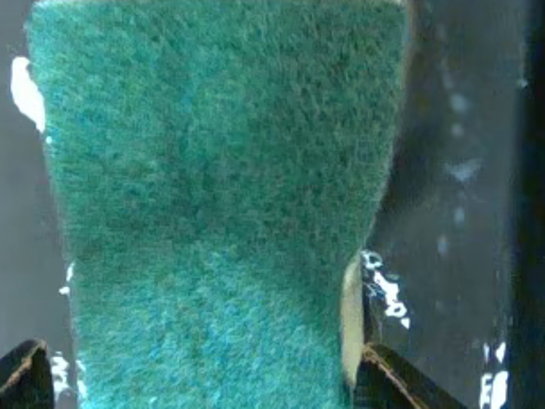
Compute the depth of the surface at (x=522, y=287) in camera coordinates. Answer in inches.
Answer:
4.9 in
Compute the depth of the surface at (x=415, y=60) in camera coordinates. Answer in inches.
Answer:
4.4 in
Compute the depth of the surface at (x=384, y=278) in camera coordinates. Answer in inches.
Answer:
5.0 in
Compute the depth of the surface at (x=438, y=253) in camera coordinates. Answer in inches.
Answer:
5.0 in
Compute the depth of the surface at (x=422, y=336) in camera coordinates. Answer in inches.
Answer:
5.3 in
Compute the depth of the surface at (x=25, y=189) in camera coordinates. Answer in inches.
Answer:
4.7 in
